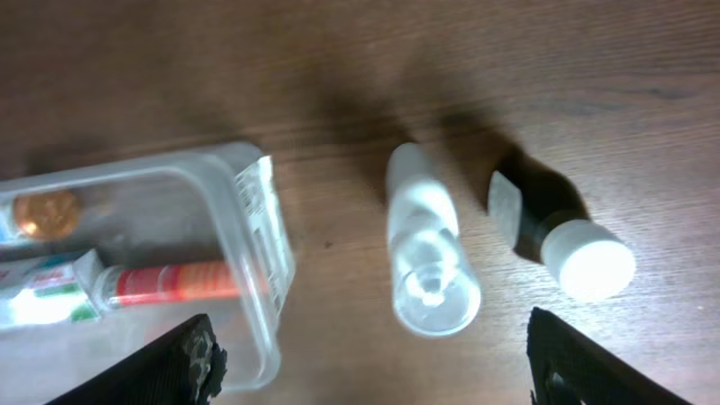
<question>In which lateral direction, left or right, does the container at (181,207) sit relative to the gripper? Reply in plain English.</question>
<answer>For the container at (181,207), it's left.</answer>
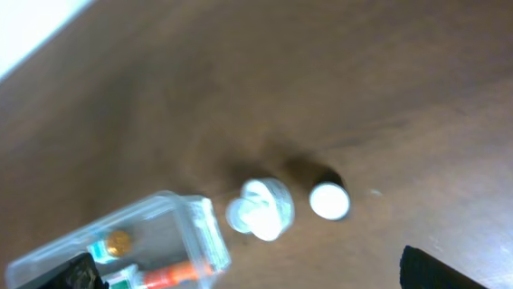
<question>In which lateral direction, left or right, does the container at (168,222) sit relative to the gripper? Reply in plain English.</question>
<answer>For the container at (168,222), it's left.</answer>
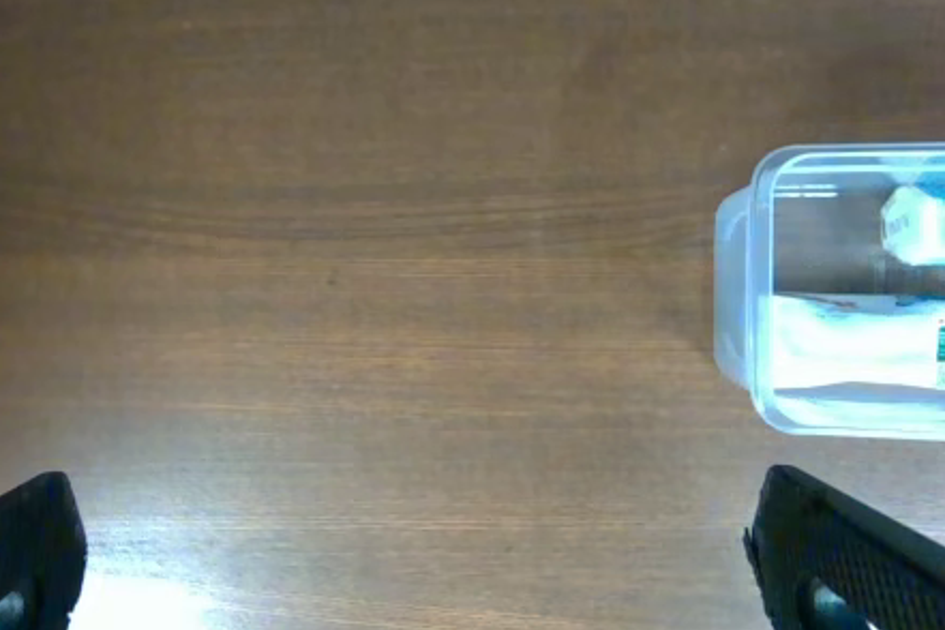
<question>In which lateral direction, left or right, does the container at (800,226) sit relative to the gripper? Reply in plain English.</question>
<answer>For the container at (800,226), it's right.</answer>
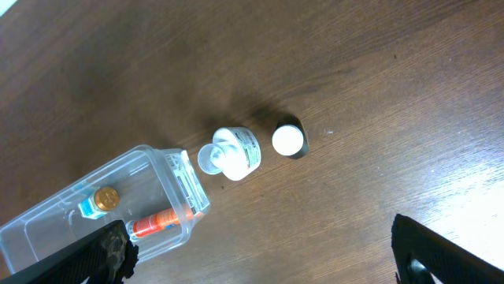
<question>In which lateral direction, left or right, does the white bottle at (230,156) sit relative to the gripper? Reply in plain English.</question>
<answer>For the white bottle at (230,156), it's left.</answer>
